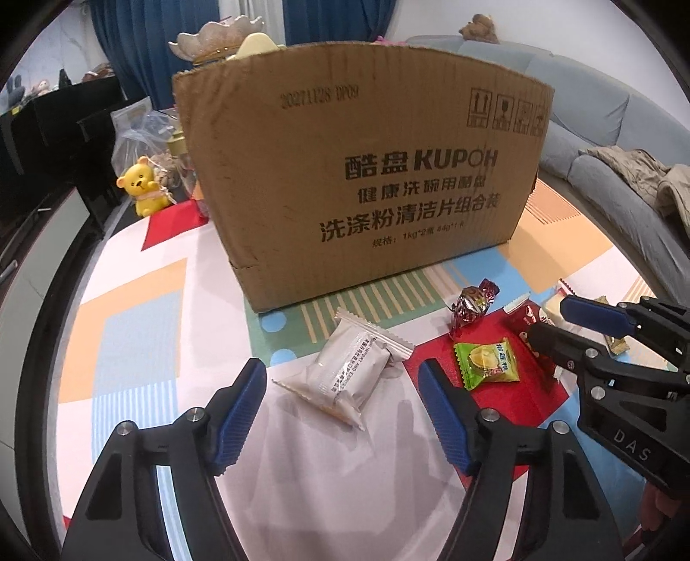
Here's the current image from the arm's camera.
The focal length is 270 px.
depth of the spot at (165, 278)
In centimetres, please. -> I'd estimate 21.3 cm.
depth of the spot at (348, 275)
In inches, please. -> I'd estimate 6.8 in.
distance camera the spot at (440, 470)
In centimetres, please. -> Close to 11.0 cm.
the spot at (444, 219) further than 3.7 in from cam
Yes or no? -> yes
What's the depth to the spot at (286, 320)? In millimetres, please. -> It's 176 mm away.
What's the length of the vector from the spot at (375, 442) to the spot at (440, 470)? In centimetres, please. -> Around 3.9 cm.
